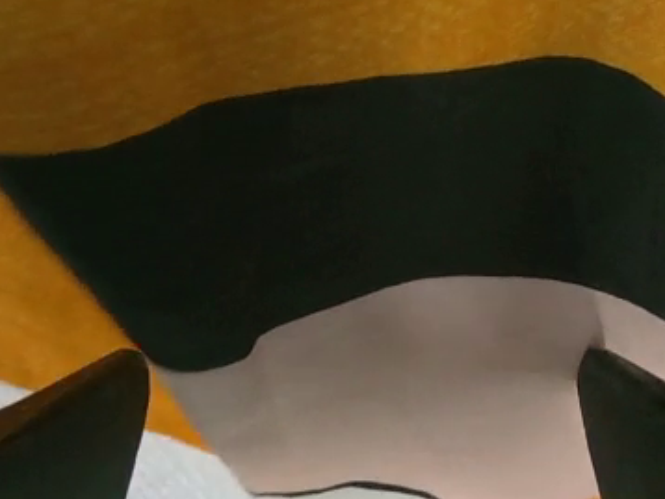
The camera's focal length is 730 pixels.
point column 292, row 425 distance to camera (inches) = 6
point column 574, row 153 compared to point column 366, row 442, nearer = point column 574, row 153
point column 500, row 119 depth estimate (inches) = 5
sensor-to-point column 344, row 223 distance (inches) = 5
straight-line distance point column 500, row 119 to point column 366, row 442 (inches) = 3
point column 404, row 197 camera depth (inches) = 5
